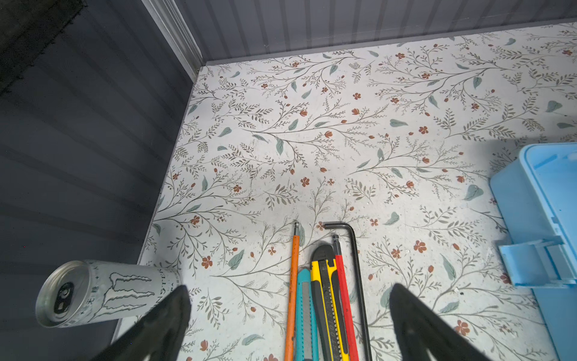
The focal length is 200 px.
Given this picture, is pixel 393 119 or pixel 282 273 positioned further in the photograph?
pixel 393 119

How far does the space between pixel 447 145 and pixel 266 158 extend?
324mm

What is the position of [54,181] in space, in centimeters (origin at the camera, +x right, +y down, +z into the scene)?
(-32.1, 0.1, 27.7)

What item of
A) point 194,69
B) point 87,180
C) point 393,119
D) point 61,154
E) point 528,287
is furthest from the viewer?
point 194,69

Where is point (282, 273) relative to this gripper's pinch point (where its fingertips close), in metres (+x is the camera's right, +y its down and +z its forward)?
(-0.010, 0.083, 0.217)

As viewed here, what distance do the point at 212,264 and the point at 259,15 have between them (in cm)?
52.2

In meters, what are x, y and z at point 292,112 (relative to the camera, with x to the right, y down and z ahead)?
(0.008, -0.136, 0.436)

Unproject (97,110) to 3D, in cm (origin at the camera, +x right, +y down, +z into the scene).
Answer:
(-31.5, -10.8, 33.3)

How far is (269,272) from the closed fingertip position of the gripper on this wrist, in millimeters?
237

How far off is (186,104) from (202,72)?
9.4cm

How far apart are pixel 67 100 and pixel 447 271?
58.6 centimetres

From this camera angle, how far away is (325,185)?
358 mm

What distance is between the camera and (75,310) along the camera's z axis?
0.189m

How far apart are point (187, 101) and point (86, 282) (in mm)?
482

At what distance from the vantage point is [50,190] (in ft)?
0.893

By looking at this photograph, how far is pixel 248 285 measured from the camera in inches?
12.25

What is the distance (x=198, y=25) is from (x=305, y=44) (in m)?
0.273

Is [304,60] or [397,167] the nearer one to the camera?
[397,167]

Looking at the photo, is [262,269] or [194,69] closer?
[262,269]

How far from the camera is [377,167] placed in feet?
1.171

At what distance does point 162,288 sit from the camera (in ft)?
0.926

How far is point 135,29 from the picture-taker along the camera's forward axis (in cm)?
40.9

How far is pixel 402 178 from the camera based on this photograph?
34.2 cm

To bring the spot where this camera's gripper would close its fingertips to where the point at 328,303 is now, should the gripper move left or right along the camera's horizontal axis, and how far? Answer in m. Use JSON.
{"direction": "right", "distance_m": 0.054}

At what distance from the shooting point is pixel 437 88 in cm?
40.6

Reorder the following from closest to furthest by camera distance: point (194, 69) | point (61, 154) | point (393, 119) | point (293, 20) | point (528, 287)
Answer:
point (528, 287)
point (61, 154)
point (393, 119)
point (293, 20)
point (194, 69)

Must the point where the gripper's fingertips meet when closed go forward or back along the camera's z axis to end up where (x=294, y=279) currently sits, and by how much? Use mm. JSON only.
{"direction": "forward", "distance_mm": 203}
